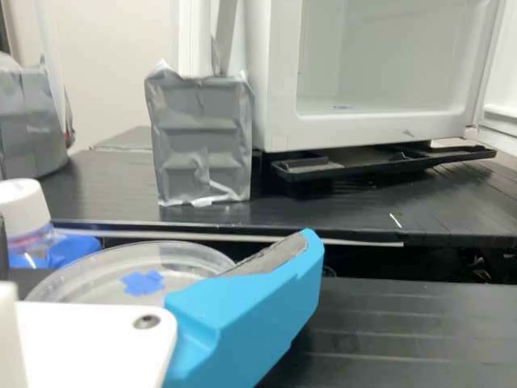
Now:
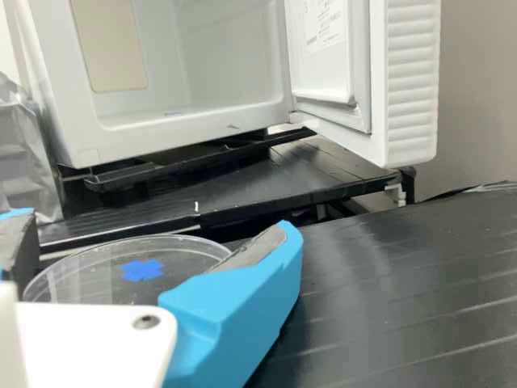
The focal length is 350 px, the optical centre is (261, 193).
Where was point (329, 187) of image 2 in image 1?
out of view
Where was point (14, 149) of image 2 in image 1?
[227, 124]
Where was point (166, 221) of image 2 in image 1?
[370, 231]
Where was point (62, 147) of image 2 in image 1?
[257, 128]
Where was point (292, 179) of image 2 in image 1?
[504, 211]
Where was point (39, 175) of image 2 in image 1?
[241, 154]
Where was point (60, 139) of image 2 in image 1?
[257, 120]
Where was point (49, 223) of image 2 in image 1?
[237, 201]
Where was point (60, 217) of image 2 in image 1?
[248, 197]
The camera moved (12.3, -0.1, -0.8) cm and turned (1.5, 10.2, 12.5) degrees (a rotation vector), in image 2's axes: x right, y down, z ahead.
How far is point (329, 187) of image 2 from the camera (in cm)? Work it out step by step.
Match in image 1: out of view, so can't triangulate
Estimated depth ≈ 32.1 cm
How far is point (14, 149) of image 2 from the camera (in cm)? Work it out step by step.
Match in image 1: (227, 124)
Lens distortion: small
Corrected for the turn = (227, 124) rotated by (-1.5, -10.2, -12.5) degrees = (149, 147)
Disparity in x = 149 − 14 = 135 px
Pixels from centre = 149 − 261 = -112 px
Depth = (focal length × move right − pixels from centre × move ahead) / disparity = (350 × 12.3 − (-112) × (-0.8)) / 135 = (4305 − 89.6) / 135 = 4215.4 / 135 = 31.2 cm
